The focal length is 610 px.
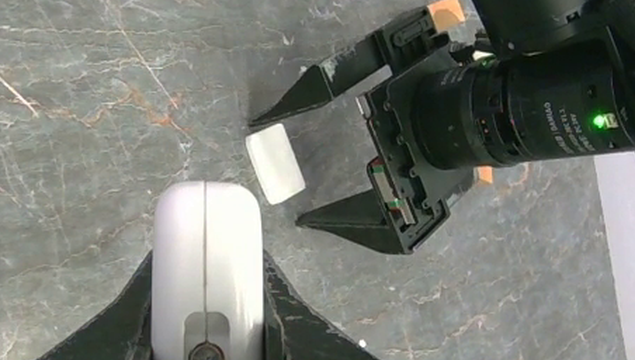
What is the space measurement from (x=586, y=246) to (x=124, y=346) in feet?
2.414

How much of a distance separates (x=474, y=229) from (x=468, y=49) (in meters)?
0.234

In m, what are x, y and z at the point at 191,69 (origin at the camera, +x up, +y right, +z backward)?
(0.070, -0.080, -0.376)

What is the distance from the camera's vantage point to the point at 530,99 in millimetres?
297

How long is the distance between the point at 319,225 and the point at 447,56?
0.130m

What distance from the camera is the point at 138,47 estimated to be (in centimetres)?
35.0

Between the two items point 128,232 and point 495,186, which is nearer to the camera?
point 128,232

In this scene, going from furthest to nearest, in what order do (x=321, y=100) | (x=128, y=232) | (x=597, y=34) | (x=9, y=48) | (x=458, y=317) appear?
(x=458, y=317) > (x=321, y=100) > (x=128, y=232) > (x=9, y=48) > (x=597, y=34)

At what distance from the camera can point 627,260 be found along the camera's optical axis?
82.6cm

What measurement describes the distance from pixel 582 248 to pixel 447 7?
33.8 centimetres

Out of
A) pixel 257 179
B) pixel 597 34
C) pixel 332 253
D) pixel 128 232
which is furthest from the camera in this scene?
pixel 332 253

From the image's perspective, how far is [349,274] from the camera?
0.448 meters

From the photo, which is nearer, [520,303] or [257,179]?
[257,179]

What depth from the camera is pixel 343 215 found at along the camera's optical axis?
391 mm

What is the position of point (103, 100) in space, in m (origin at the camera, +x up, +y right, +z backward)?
(0.045, -0.121, -0.327)

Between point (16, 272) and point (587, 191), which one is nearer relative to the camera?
point (16, 272)

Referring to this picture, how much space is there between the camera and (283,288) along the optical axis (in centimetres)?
12.9

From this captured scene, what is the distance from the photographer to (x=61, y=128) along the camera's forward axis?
306 millimetres

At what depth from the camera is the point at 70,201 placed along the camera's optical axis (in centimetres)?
30.2

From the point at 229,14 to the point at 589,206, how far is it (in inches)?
21.28

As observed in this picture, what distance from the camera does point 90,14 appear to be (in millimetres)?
330

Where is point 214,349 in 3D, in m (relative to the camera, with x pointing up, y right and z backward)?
(-0.024, -0.015, -0.085)

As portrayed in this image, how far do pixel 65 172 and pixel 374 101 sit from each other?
168 millimetres
